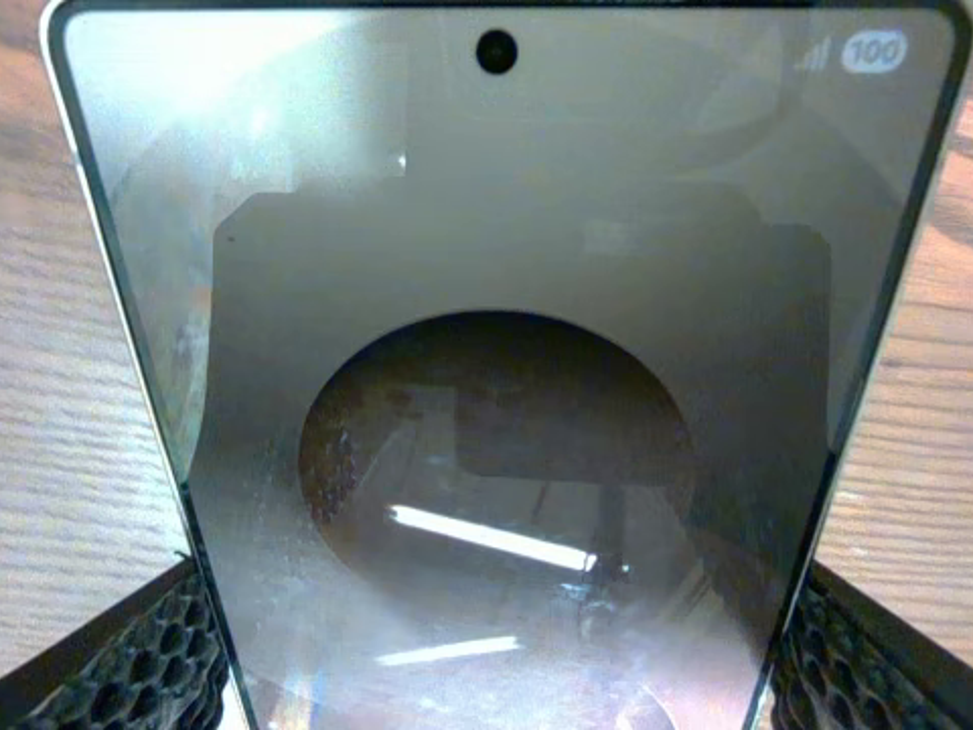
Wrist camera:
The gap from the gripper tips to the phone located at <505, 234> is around 53 millimetres.
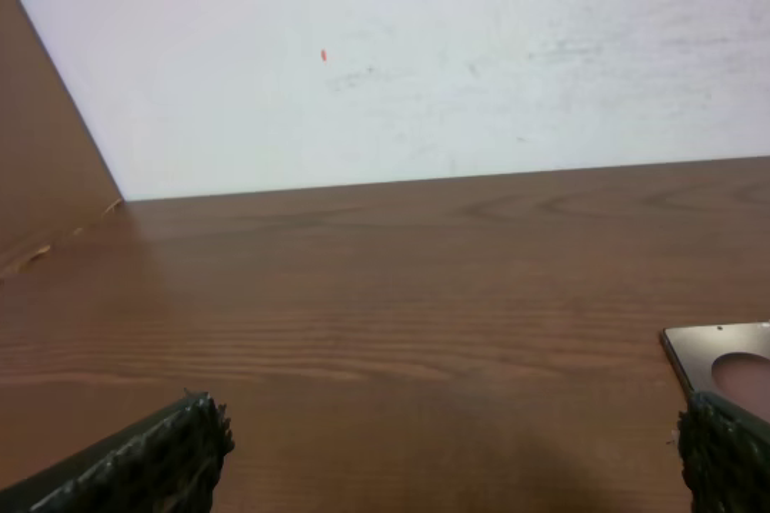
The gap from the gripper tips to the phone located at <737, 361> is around 289 millimetres.
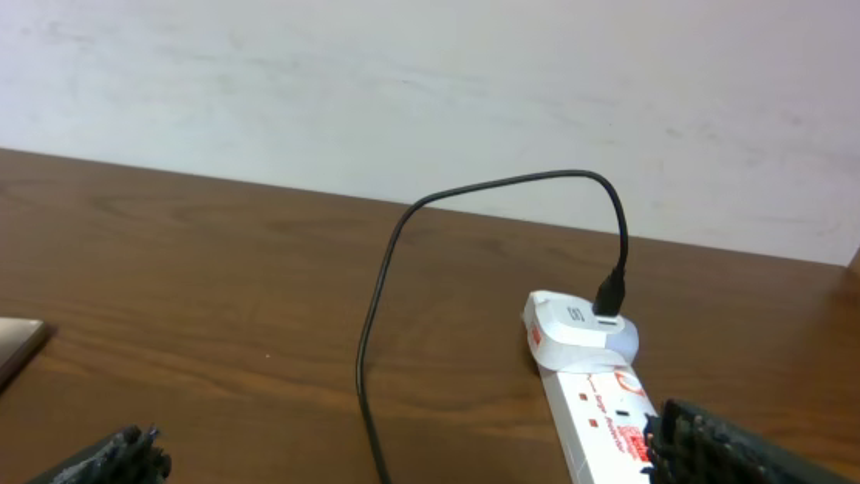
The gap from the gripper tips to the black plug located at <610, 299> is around 294 millimetres.
